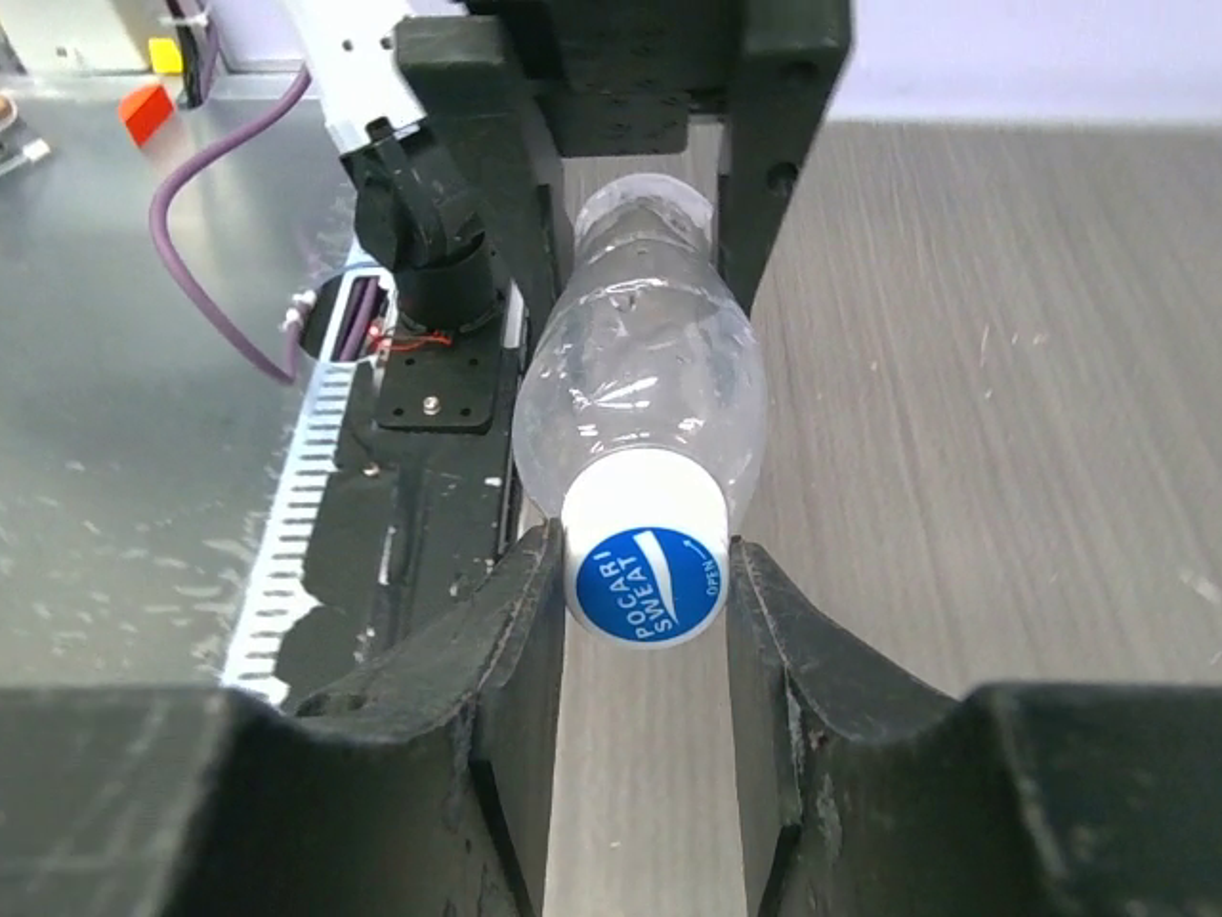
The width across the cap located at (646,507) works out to 0.027 m.
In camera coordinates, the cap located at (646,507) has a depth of 0.138 m.
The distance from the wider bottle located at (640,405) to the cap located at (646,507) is 0.036 m.
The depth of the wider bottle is 0.169 m.
